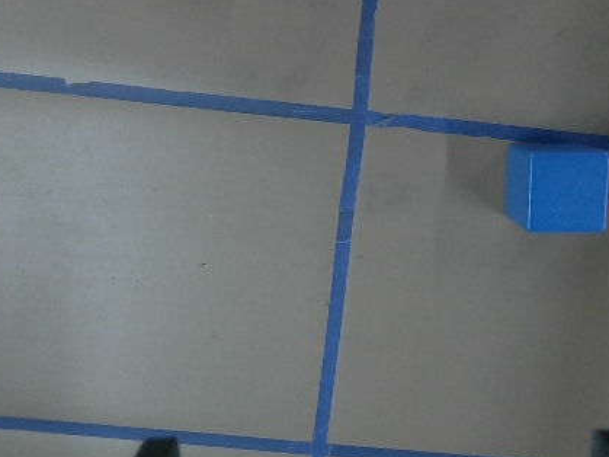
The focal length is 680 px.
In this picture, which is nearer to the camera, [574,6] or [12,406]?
[574,6]

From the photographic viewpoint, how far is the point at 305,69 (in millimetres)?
434

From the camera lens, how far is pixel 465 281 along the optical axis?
464 millimetres

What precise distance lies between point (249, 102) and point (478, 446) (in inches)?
11.55

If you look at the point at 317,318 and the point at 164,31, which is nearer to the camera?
the point at 164,31

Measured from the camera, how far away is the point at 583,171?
15.59 inches

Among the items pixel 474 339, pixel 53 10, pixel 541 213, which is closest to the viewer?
pixel 541 213

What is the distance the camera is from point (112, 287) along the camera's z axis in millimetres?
466

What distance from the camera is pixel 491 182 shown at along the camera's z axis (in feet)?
1.471

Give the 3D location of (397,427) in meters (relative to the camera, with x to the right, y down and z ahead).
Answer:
(0.067, 0.142, 0.488)

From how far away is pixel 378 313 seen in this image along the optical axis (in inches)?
18.47

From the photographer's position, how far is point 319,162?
44.7 centimetres

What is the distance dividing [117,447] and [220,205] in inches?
7.52

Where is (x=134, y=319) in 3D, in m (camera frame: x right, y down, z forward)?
(-0.116, 0.062, 0.471)

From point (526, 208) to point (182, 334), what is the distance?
244 mm

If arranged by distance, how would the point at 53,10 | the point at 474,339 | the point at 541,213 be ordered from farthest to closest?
1. the point at 474,339
2. the point at 53,10
3. the point at 541,213

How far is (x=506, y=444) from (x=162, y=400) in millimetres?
249

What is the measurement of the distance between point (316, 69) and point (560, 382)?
27.9cm

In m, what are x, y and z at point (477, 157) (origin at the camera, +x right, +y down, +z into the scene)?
(0.115, -0.047, 0.445)

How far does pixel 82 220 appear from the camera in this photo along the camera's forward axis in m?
0.457

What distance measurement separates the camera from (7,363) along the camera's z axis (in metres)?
0.479

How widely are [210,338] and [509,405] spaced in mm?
218

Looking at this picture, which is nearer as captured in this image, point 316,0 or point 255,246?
point 316,0
